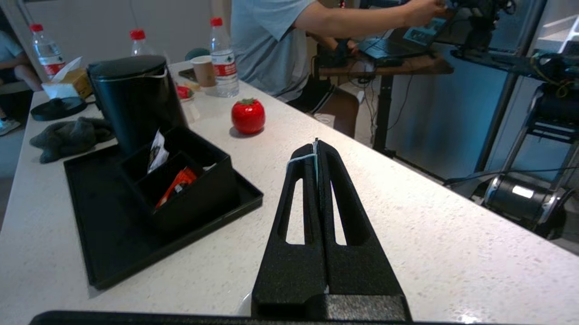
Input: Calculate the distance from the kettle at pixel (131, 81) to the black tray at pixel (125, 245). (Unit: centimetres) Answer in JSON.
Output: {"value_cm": 25}
